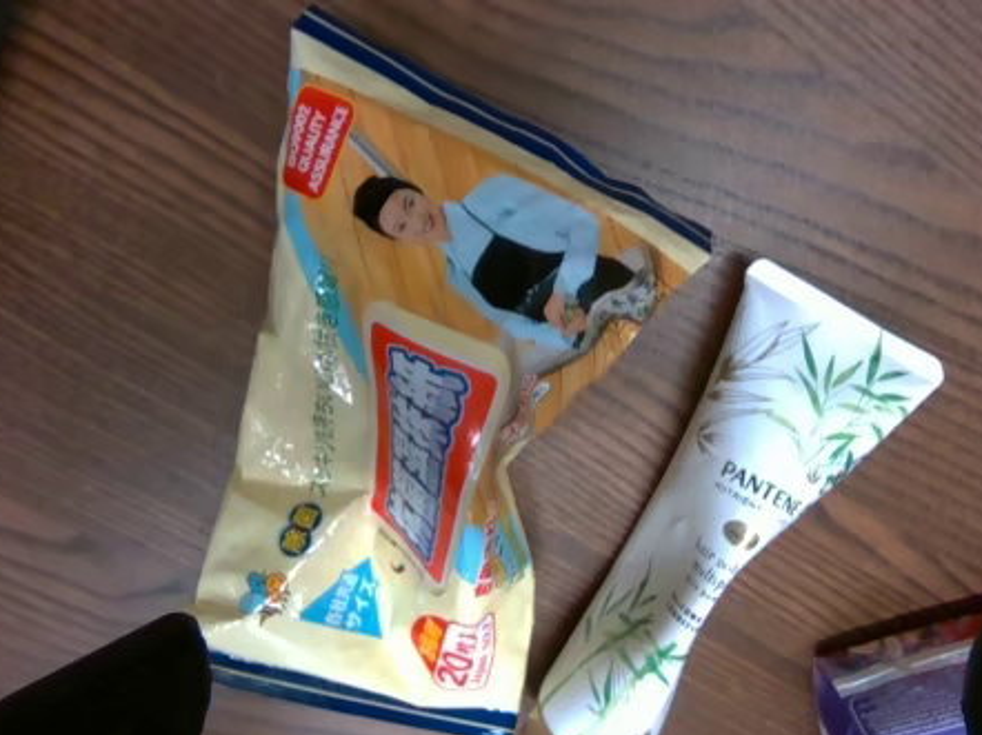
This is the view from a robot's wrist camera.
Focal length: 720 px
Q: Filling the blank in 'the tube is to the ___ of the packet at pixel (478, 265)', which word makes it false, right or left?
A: Left
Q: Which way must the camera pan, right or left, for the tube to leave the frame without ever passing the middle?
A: Left
